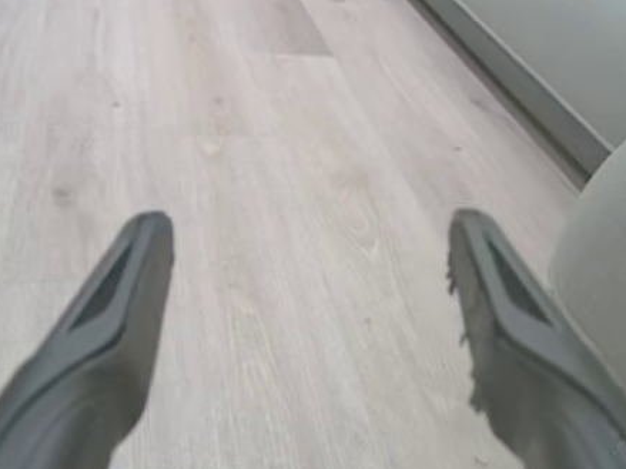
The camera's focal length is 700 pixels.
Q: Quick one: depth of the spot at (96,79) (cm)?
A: That's 113.9 cm.
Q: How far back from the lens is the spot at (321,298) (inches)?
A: Looks like 32.6 in.
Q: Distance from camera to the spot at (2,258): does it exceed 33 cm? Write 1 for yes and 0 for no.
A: 1
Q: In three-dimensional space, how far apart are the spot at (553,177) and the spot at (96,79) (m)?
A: Roughly 0.763 m in a straight line.
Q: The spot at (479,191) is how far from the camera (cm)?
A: Its depth is about 104.1 cm.
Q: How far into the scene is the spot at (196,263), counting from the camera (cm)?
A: 84.1 cm.
